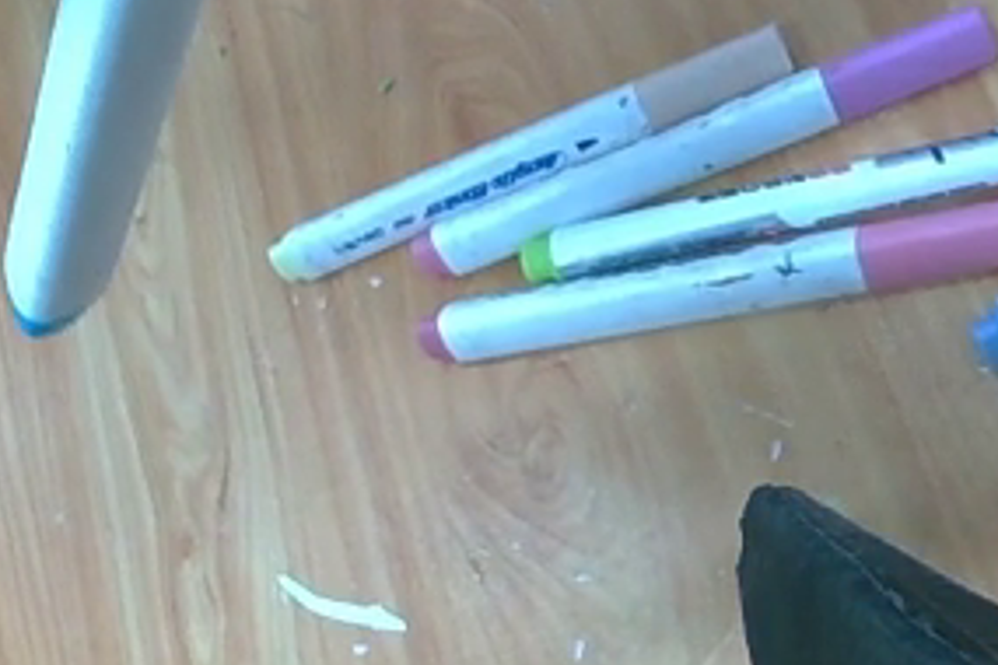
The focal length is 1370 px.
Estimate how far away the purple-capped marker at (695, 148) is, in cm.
26.9
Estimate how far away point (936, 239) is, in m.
0.245
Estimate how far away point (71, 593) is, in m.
0.335
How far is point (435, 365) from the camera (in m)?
0.300
